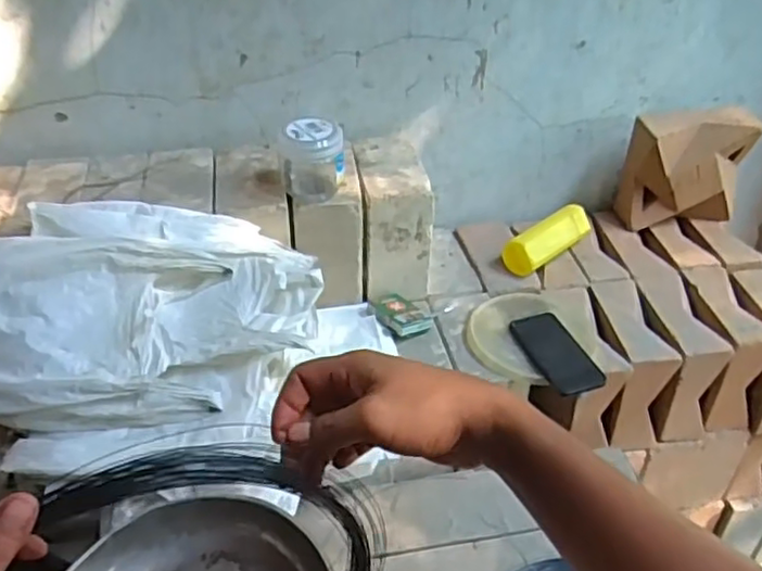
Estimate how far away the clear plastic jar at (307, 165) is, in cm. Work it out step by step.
Endpoints: (310, 117), (310, 203)
Actual size: about 12.3 cm
Size in pixels = 203 - 117 = 86 px
Focal length: about 710 px
Distance = focal length * actual size / size in pixels = 710 * 12.3 / 86 = 101.5 cm
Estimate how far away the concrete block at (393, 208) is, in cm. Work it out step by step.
Endpoints: (391, 136), (405, 298)
Actual size: about 26.4 cm
Size in pixels = sqrt((405 - 391)^2 + (298 - 136)^2) = 163 px
Distance = focal length * actual size / size in pixels = 710 * 26.4 / 163 = 115.0 cm
